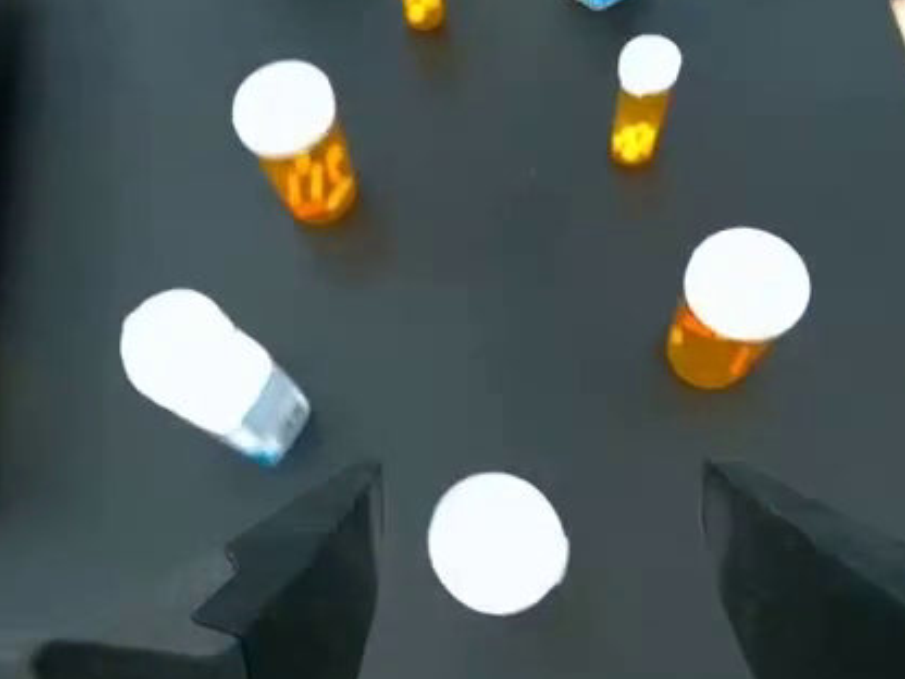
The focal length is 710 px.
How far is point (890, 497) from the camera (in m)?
0.298
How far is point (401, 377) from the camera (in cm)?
33.4
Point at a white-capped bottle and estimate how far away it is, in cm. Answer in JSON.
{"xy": [501, 545], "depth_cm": 23.8}
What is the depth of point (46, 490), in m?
0.326
